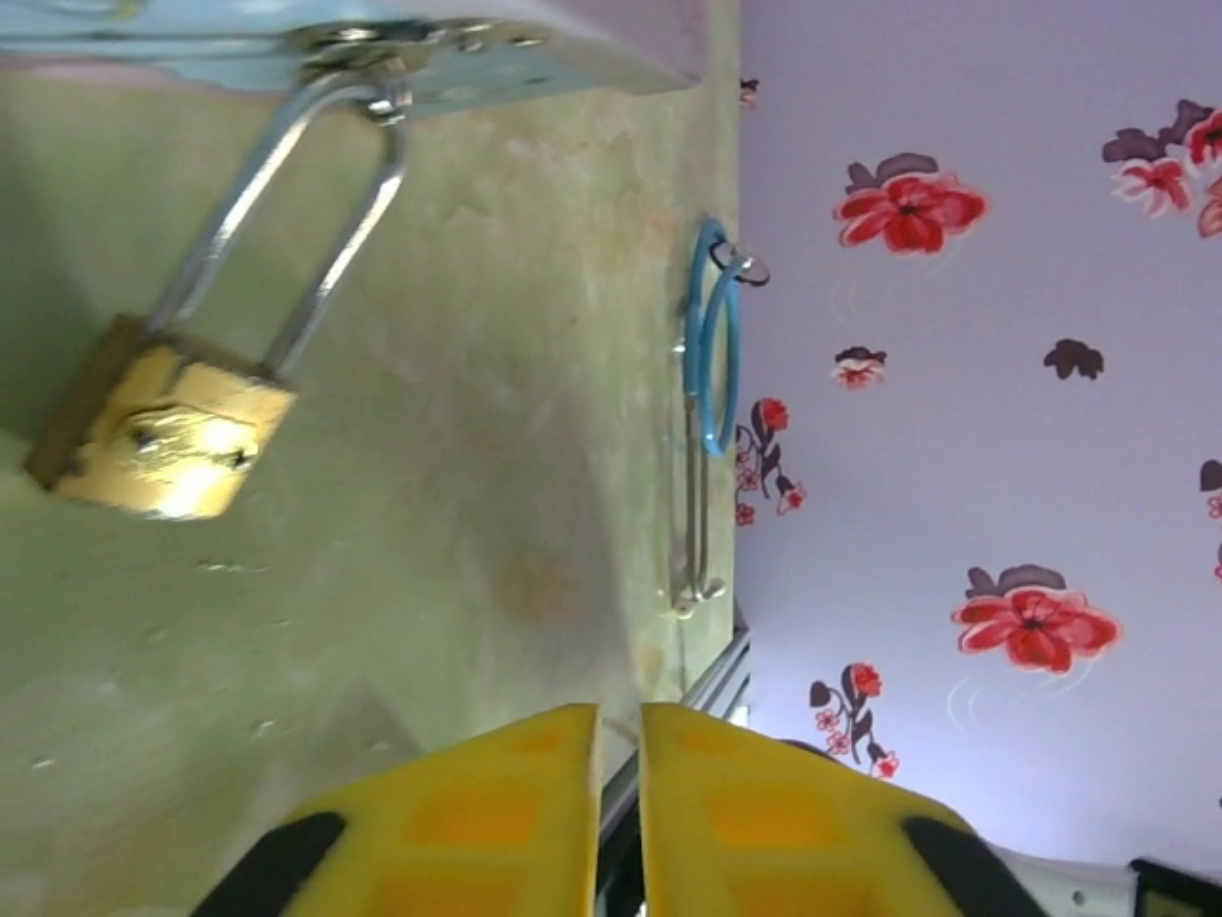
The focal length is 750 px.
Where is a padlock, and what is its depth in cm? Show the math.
Location: (159, 434)
Edges: (113, 506), (391, 67)
Size in pixels = √((391 - 113)² + (506 - 67)²) = 520 px
True size ≈ 7.4 cm
Depth = focal length × true size / size in pixels = 750 × 7.4 / 520 = 10.7 cm
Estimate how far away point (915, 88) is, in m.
0.631
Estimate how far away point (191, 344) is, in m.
0.108
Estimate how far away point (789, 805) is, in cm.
7.1
